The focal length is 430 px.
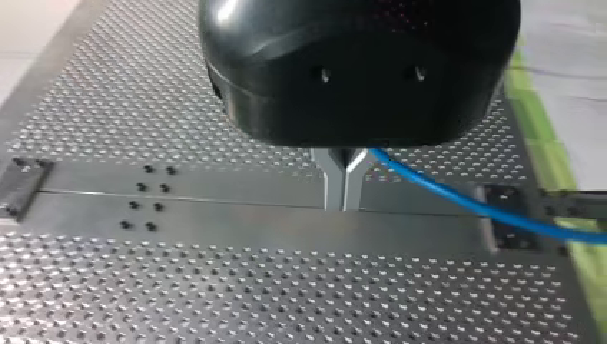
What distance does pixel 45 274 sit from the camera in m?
0.483

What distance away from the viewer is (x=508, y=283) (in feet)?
1.628

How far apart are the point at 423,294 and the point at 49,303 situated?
0.404 m

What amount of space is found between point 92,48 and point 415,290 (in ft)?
2.172

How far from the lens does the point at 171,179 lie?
0.575 meters

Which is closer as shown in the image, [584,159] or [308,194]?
[308,194]

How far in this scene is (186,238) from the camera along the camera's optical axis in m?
0.518

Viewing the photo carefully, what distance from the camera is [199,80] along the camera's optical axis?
2.325 feet

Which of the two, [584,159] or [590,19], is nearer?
[584,159]

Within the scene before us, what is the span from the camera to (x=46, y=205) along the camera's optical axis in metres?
0.541

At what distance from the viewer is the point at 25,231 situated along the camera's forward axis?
1.696ft

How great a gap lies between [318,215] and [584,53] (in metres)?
0.637

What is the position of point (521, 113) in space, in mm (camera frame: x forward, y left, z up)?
(682, -333, 112)

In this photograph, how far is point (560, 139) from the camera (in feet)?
2.130

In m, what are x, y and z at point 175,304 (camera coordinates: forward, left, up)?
(0.467, 0.142, -0.127)

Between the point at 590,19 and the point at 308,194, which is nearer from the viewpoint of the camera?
the point at 308,194

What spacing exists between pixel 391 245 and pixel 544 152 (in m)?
0.289

